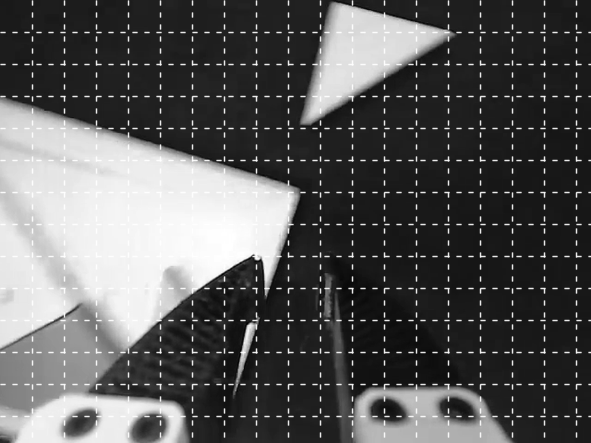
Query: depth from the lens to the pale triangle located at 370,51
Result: 13 centimetres
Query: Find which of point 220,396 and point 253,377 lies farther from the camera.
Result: point 253,377
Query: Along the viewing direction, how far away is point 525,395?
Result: 17 centimetres
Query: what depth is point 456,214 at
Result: 15 centimetres
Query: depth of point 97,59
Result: 13 centimetres
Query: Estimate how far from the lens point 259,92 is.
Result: 14 centimetres
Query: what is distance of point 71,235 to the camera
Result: 15 centimetres
